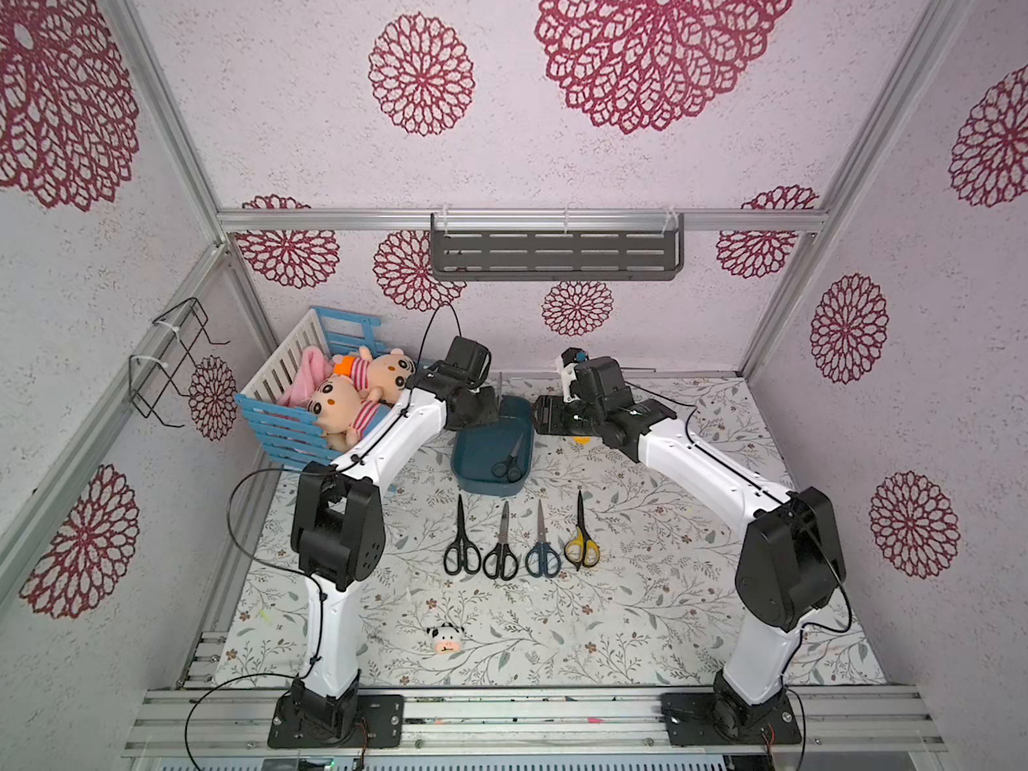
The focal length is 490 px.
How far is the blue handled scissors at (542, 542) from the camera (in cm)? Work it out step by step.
Physical span ≈ 13.7 cm
Endpoints: (542, 508), (542, 575)
Span in pixels = 575 - 508 = 67 px
Distance from the camera = focal length × physical span / span in pixels = 490 × 13.7 / 67 = 100.2 cm
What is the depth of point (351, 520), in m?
0.527
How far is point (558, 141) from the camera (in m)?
0.872
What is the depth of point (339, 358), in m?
1.060
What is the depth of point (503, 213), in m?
0.945
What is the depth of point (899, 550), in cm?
82.2
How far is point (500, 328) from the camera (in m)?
1.193
